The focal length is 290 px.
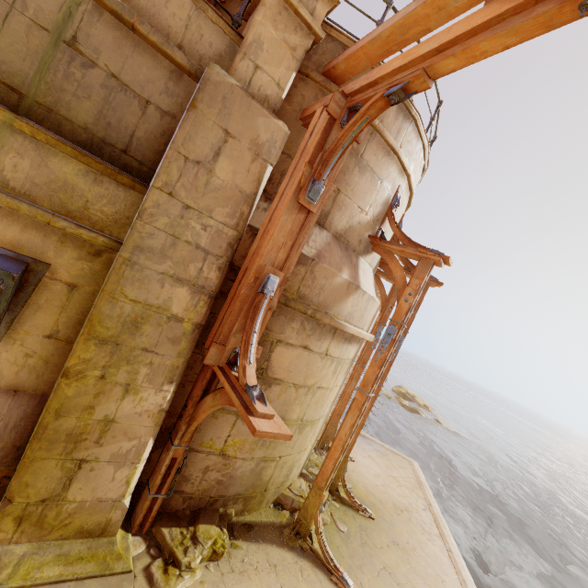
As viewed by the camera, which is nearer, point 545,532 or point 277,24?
point 277,24

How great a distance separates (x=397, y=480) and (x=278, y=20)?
398 inches

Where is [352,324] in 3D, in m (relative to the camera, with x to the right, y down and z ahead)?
(0.98, 0.52, 4.95)

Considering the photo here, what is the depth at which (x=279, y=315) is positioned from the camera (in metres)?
4.04

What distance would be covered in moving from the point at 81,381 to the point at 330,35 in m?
5.34

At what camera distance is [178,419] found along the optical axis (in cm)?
361

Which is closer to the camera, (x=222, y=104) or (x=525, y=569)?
(x=222, y=104)

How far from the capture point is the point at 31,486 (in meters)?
2.75

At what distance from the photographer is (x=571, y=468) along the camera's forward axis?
4612 centimetres

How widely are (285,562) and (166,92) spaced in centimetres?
618

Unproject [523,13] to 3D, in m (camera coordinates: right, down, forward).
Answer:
(1.47, -1.80, 1.88)

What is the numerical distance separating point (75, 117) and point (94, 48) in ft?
2.24

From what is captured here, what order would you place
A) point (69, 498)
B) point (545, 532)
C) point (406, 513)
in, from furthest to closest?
point (545, 532) > point (406, 513) > point (69, 498)

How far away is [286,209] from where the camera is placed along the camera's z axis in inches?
128

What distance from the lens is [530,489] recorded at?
23.3 m

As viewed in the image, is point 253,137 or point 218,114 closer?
point 218,114

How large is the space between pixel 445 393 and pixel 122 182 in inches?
3233

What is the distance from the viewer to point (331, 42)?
4.16 metres

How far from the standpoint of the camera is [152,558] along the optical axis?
3375 millimetres

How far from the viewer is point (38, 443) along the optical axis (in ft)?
9.03

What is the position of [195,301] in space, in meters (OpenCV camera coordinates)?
(-1.12, 0.09, 3.35)

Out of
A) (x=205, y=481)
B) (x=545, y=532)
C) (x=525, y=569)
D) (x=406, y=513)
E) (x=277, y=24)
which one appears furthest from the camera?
(x=545, y=532)

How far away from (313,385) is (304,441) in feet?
3.91
